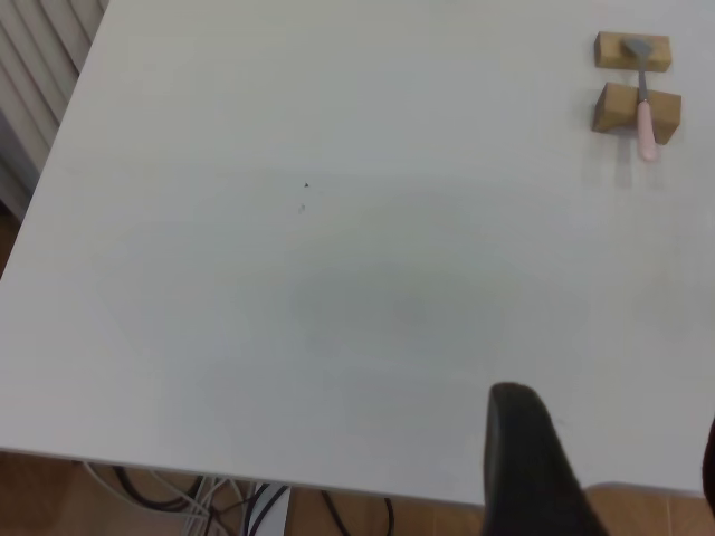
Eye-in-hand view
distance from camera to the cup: not in the image
spoon pixel: [645, 111]
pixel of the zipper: not found
